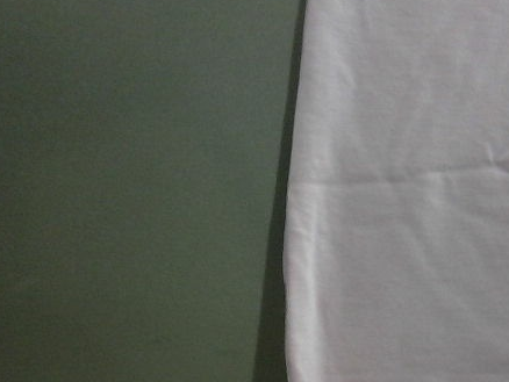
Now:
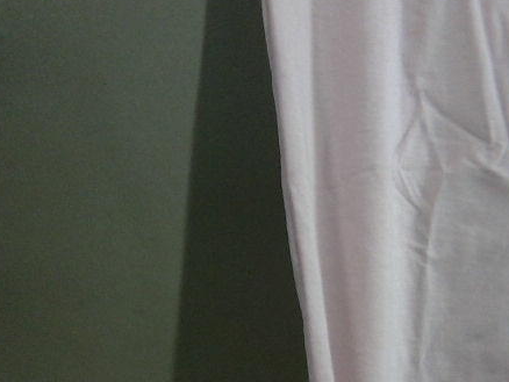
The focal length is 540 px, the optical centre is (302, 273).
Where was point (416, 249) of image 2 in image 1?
out of view
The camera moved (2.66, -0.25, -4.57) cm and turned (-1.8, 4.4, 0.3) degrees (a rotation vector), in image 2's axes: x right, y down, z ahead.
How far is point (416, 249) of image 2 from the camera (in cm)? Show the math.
Same point in image 1: out of view, so can't triangulate
Depth by eye ≈ 23.1 cm
